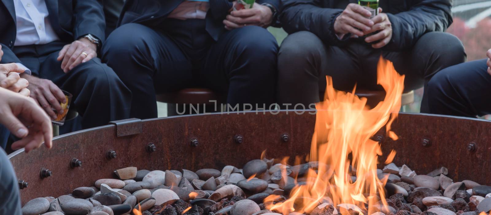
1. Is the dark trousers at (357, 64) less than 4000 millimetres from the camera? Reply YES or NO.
YES
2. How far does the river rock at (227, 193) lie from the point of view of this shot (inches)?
66.7 inches
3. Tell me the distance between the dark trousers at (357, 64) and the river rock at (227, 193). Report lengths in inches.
26.3 inches
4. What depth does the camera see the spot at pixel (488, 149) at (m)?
1.739 metres
